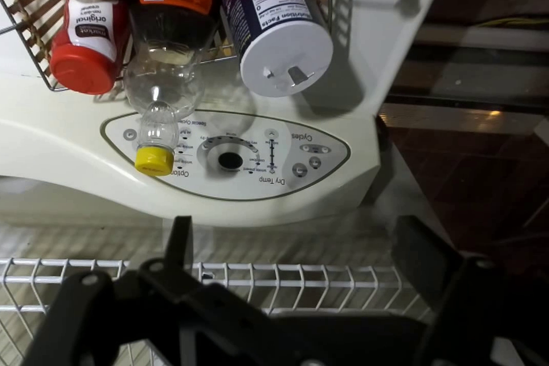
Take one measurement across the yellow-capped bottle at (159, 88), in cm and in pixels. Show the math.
True size ≈ 8.3 cm
Opposite edges: (123, 85), (203, 92)
Size in pixels = √((203 − 123)² + (92 − 85)²) = 80 px
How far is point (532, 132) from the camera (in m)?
1.737
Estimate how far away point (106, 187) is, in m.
0.536
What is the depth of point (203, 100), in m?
0.568
